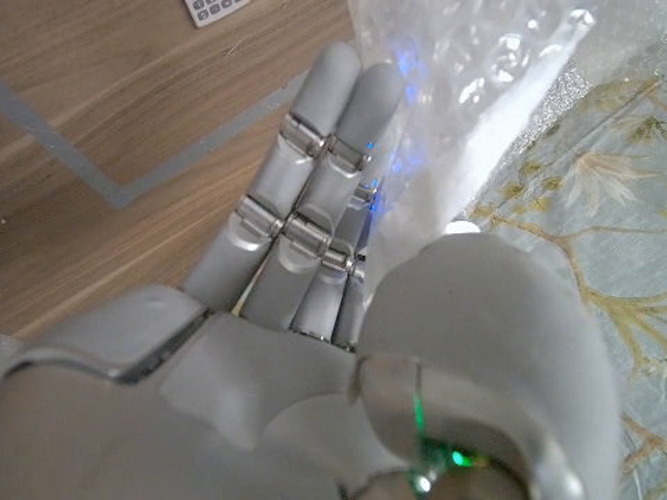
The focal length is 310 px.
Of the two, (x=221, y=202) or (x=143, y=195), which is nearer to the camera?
(x=143, y=195)

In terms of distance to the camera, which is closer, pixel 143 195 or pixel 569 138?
pixel 143 195

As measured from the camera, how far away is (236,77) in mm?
340

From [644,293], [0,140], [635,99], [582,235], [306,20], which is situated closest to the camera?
[0,140]

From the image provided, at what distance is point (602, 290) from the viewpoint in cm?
39.8

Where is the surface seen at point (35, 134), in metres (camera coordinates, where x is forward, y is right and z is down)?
(0.279, -0.271, -0.097)

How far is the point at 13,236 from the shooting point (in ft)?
1.055

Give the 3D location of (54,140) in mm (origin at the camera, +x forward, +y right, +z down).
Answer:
(290, -263, -95)

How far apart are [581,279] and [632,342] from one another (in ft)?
0.271

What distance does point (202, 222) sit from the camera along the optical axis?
1.427 ft

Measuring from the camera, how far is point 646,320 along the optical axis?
14.55 inches

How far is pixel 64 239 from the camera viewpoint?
1.153 feet

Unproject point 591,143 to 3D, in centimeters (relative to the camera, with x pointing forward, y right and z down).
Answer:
(49.6, 40.3, -15.3)

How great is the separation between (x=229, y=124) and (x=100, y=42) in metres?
0.131

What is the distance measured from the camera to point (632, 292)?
385 mm

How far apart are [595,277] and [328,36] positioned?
1.430ft

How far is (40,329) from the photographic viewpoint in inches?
16.12

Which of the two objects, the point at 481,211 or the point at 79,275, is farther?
the point at 481,211

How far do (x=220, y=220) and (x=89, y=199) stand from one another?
152 mm

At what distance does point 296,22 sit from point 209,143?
0.156m

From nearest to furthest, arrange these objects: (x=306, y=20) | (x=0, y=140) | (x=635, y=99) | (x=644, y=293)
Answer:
(x=0, y=140)
(x=306, y=20)
(x=644, y=293)
(x=635, y=99)

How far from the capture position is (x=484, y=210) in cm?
50.8

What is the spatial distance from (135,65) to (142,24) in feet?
0.110
